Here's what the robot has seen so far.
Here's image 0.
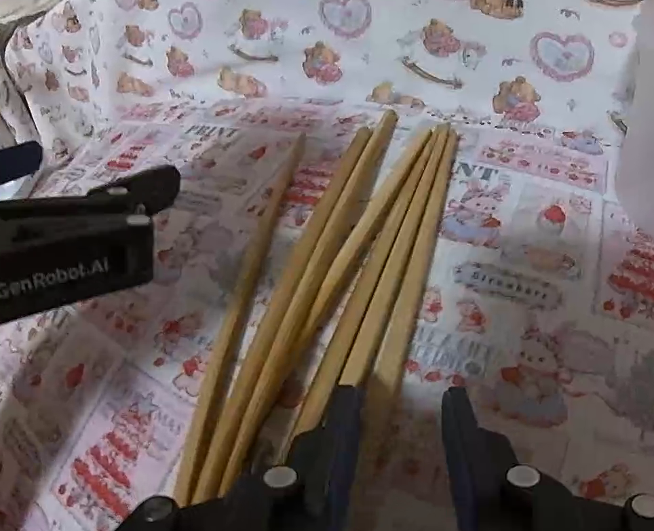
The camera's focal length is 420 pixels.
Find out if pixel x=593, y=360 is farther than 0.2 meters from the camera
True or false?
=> False
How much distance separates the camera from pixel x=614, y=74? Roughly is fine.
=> 0.17 meters
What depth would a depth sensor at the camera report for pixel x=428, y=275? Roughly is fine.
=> 0.16 meters
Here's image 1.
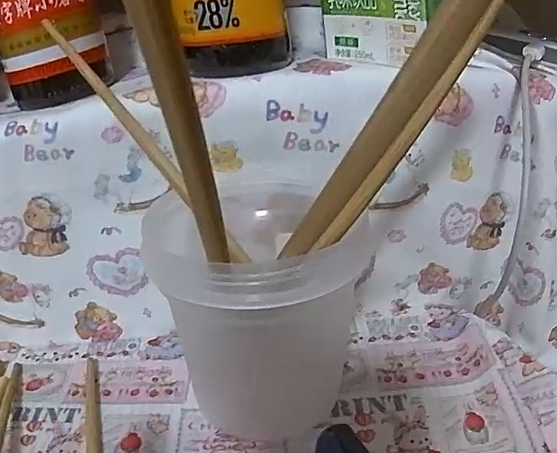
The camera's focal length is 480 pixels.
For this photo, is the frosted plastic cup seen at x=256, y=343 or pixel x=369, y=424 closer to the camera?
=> The frosted plastic cup seen at x=256, y=343
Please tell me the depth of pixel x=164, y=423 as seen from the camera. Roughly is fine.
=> 0.22 meters
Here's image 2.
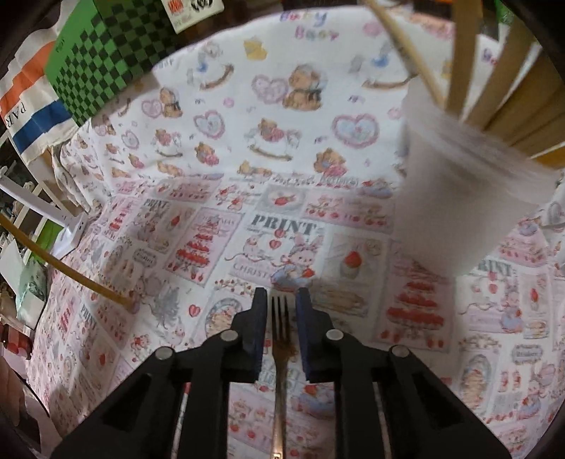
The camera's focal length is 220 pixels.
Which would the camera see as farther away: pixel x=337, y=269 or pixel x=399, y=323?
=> Pixel x=337, y=269
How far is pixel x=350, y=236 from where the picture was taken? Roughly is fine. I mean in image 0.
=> 0.18 meters
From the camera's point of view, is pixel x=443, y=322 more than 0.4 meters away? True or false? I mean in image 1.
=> False
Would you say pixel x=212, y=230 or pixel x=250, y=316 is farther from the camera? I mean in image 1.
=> Pixel x=250, y=316
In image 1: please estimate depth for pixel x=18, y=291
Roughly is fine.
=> 0.25 meters
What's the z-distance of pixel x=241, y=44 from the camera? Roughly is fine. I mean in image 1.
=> 0.22 meters
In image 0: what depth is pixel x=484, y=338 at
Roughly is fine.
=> 0.14 meters
